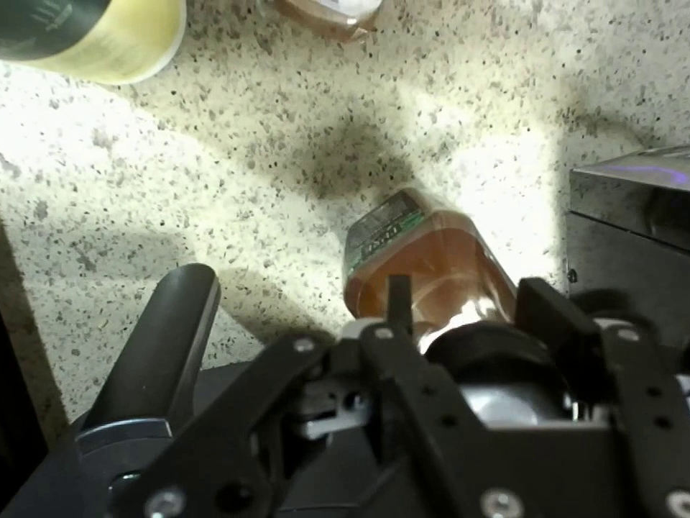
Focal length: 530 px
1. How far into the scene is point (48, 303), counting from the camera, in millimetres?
approx. 338 millimetres
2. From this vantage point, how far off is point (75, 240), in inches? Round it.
approx. 13 inches
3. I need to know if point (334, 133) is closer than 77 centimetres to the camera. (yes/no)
yes
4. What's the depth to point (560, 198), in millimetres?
approx. 335 millimetres
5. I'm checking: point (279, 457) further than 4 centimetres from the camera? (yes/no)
yes
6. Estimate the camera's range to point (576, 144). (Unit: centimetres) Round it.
approx. 33 centimetres
